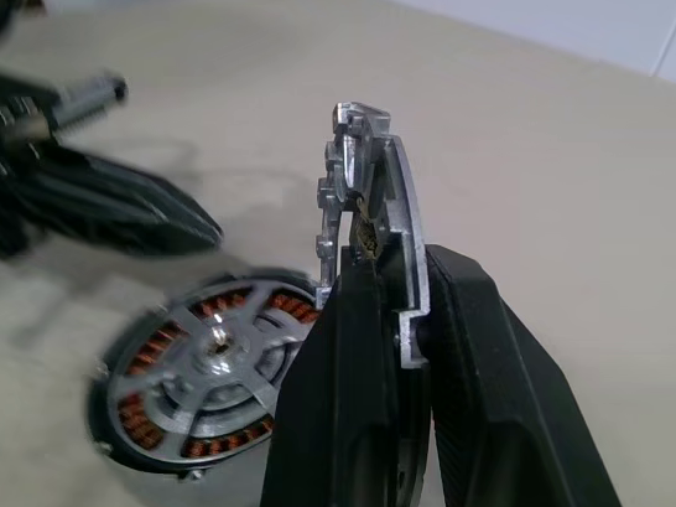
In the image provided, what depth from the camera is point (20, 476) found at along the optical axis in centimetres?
16.6

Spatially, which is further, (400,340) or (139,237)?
(139,237)

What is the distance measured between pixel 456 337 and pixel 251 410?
10.6cm

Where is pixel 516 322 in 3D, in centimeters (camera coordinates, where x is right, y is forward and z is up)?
(2.6, 7.0, -1.0)

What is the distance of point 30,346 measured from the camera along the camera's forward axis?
208mm

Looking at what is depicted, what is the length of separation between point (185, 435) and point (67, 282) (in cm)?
12.3

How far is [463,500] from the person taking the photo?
6.3cm

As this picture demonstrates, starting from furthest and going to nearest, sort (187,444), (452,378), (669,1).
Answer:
(669,1)
(187,444)
(452,378)

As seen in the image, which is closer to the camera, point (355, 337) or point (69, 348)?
point (355, 337)

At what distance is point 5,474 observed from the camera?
0.548 ft

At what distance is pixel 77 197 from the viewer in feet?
0.543

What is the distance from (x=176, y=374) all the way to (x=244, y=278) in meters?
0.045

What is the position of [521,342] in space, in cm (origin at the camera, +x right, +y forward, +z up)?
(2.5, 6.6, -1.2)

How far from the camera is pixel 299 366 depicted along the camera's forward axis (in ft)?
0.221

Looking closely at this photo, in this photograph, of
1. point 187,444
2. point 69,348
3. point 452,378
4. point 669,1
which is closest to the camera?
point 452,378

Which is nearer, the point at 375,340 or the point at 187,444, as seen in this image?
the point at 375,340

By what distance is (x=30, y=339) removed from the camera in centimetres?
21.1

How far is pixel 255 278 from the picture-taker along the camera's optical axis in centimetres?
19.1

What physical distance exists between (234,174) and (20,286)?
0.435ft

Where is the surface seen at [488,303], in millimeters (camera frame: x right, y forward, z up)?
(22, 70, -7)

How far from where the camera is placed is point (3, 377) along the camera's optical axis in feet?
0.642

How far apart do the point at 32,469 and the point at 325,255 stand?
4.93 inches

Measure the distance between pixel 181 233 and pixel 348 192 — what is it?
0.225 ft
